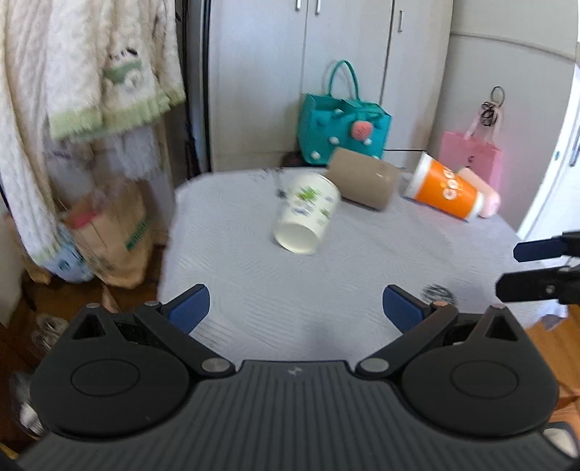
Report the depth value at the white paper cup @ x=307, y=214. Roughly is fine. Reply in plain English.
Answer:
The depth of the white paper cup @ x=307, y=214 is 30cm.
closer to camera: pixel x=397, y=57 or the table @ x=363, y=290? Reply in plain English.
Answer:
Of pixel x=397, y=57 and the table @ x=363, y=290, the lower depth value goes to the table @ x=363, y=290.
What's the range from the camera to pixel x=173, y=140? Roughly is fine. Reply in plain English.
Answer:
The distance from the camera to pixel x=173, y=140 comes out to 107cm.
